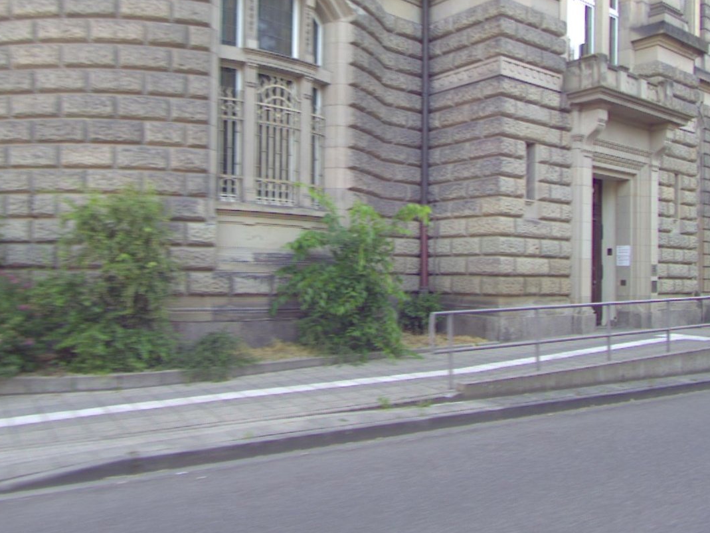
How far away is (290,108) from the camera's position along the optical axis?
10.8m

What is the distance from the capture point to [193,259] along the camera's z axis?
9264 mm

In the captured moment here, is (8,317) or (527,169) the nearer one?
(8,317)

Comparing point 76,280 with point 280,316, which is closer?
point 76,280

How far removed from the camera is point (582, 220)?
1349 centimetres

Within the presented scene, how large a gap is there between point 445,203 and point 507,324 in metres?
2.48

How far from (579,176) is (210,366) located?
8.73 metres

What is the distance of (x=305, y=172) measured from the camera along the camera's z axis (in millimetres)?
10943

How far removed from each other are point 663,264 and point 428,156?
22.2ft

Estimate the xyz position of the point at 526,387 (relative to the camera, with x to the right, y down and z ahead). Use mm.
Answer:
(2033, 1400, 8162)

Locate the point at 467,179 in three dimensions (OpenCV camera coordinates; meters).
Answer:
(2.05, -1.54, 12.35)

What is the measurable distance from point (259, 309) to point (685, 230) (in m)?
15.0

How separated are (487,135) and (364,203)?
2.52 m

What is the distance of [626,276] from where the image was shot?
15185mm

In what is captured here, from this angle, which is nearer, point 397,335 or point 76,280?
point 76,280

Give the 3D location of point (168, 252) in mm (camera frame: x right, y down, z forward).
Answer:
(-2663, -191, 9089)

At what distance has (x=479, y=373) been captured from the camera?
25.8 ft

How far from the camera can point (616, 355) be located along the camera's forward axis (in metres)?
9.42

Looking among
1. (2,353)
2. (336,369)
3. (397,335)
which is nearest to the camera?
(2,353)

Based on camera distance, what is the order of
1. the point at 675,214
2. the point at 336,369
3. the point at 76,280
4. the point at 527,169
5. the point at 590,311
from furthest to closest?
the point at 675,214 → the point at 590,311 → the point at 527,169 → the point at 336,369 → the point at 76,280

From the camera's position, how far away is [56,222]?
8.35 metres

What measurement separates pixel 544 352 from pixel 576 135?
5.06 m

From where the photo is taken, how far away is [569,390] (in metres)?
8.25
